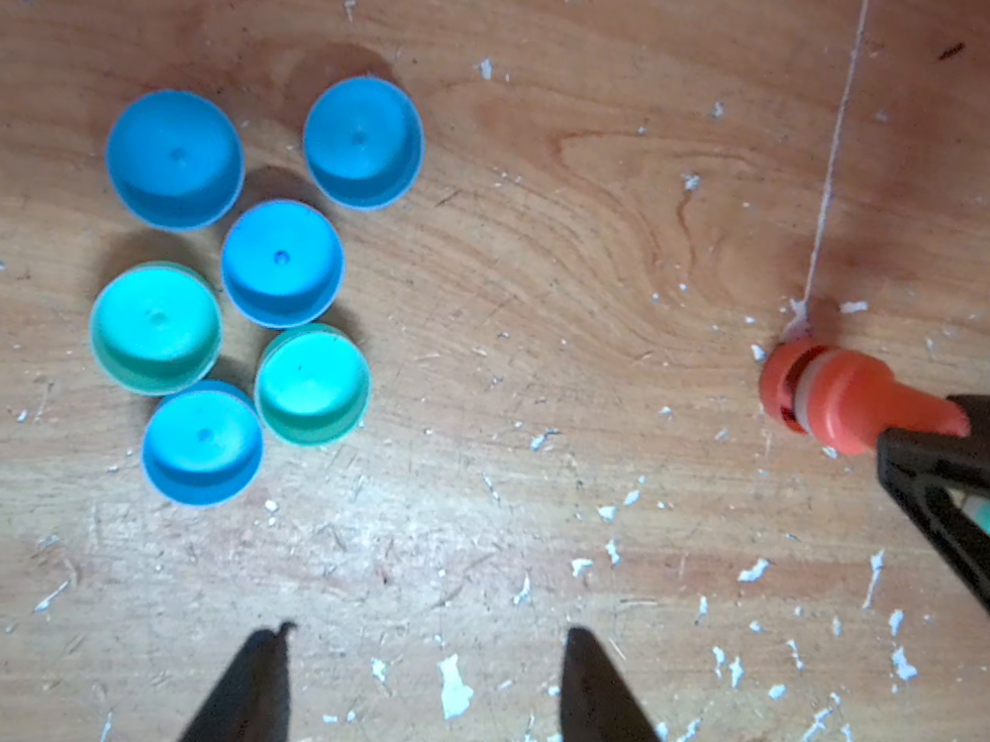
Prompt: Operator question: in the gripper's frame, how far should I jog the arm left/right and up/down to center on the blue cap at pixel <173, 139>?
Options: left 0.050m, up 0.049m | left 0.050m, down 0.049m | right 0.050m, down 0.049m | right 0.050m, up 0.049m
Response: left 0.050m, up 0.049m

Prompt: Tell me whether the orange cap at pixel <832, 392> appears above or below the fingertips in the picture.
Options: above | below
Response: above

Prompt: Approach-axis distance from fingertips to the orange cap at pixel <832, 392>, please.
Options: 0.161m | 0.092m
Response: 0.092m

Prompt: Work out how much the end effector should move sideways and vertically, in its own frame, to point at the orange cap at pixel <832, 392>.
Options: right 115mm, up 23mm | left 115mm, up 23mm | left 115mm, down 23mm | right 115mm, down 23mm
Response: right 115mm, down 23mm

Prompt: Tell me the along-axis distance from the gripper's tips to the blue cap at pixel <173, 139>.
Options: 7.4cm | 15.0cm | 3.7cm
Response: 7.4cm

